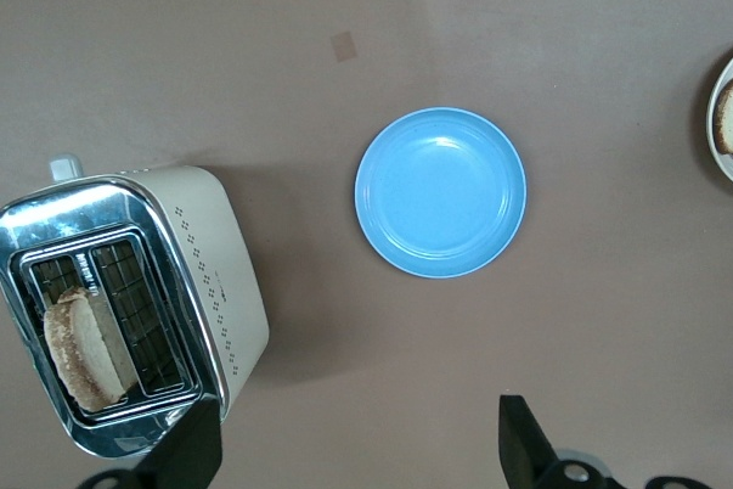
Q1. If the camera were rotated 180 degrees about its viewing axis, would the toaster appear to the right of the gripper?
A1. Yes.

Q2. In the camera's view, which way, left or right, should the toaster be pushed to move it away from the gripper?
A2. Left.

